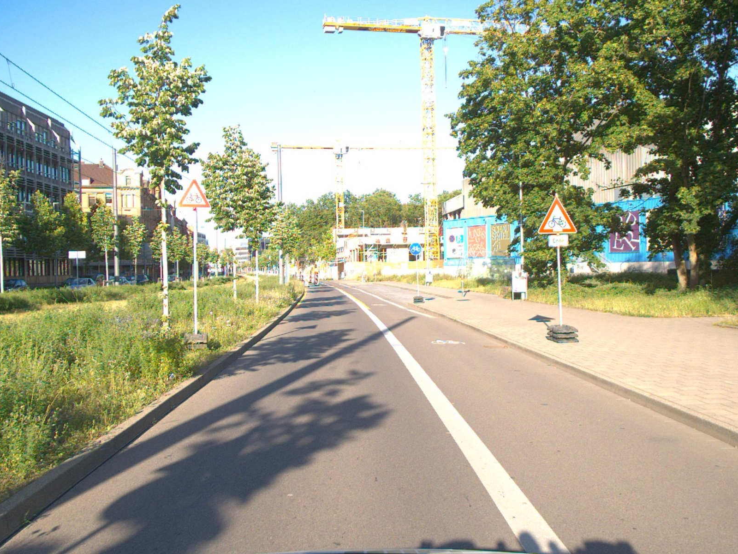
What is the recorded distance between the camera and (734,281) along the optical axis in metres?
26.2

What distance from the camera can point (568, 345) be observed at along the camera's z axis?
1462 centimetres

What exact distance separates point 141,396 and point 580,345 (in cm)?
915

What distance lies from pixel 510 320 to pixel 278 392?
1331 centimetres

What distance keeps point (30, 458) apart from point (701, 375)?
337 inches

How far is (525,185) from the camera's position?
119 feet

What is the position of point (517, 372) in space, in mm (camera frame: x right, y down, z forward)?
(2327, 1435, 11709)

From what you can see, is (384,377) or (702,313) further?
(702,313)

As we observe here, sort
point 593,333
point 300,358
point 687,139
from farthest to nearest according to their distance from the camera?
point 687,139
point 593,333
point 300,358

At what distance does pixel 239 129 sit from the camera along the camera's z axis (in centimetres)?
2470

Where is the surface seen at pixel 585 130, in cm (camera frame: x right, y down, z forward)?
(989, -637, 3406)

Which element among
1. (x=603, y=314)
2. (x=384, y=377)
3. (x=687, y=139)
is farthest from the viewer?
(x=687, y=139)

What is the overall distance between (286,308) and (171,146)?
1486cm

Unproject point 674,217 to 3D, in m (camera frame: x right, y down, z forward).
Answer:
(11.98, -2.21, 29.26)

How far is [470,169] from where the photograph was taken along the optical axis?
38.0 meters

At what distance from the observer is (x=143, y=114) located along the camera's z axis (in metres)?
13.8

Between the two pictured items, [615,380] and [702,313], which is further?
[702,313]

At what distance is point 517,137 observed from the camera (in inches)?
1315

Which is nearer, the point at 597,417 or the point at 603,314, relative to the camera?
the point at 597,417

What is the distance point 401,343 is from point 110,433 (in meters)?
10.1

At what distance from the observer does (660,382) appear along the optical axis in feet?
32.0

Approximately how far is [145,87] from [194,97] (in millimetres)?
956

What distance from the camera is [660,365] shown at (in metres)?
11.3
